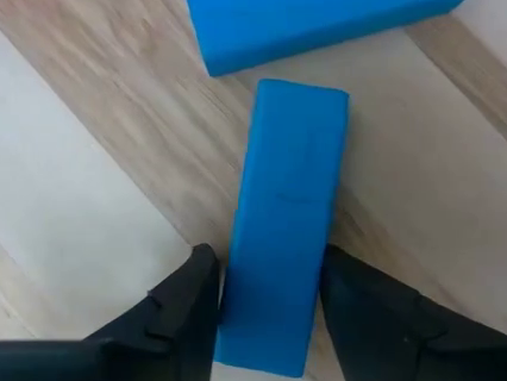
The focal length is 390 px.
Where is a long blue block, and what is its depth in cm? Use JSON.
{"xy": [282, 219], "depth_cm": 9.7}
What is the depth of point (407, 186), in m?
0.110
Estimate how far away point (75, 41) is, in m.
0.116
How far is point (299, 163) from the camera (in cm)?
9.7
